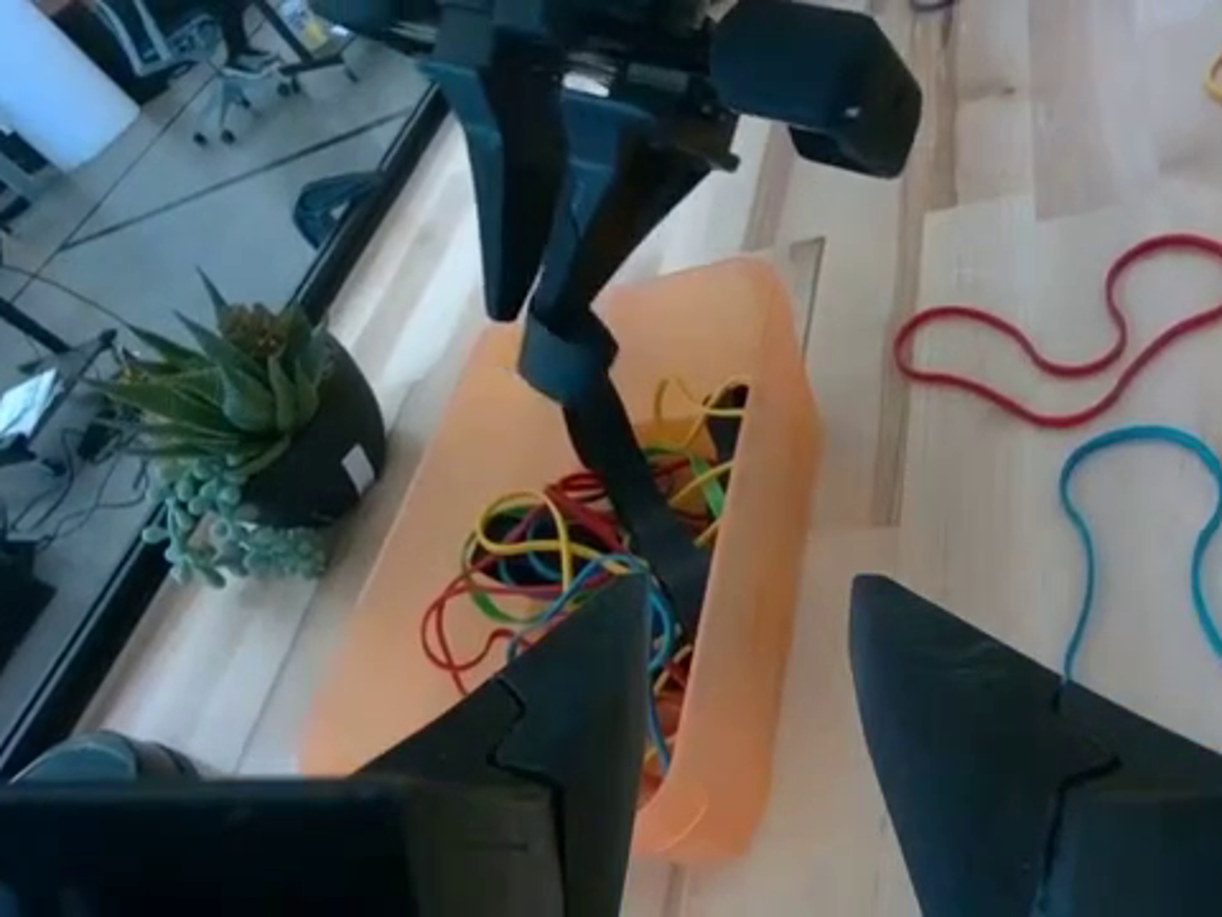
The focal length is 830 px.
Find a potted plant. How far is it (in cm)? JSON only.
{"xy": [258, 431], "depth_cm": 35.0}
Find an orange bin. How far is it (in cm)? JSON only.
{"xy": [701, 322], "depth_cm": 30.1}
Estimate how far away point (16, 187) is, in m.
3.725
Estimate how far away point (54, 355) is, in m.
2.992
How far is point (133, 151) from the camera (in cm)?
391.8
